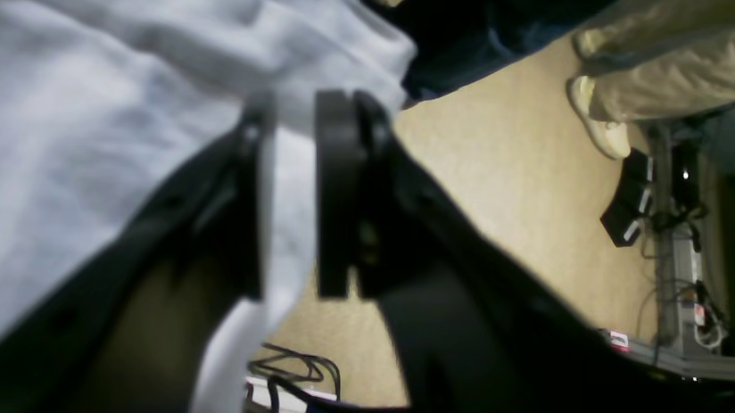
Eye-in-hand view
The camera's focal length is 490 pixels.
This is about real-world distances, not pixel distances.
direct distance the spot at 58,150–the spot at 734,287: 2.14m
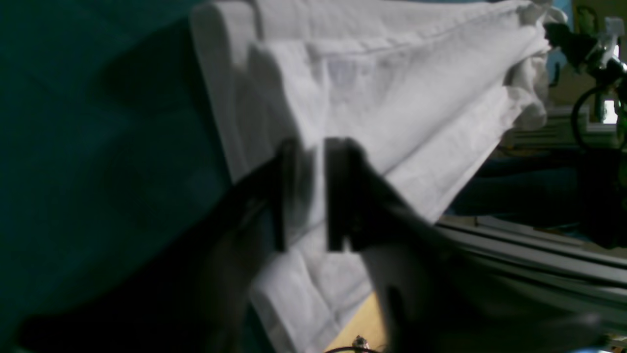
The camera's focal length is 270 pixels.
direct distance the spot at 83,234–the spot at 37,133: 0.04m
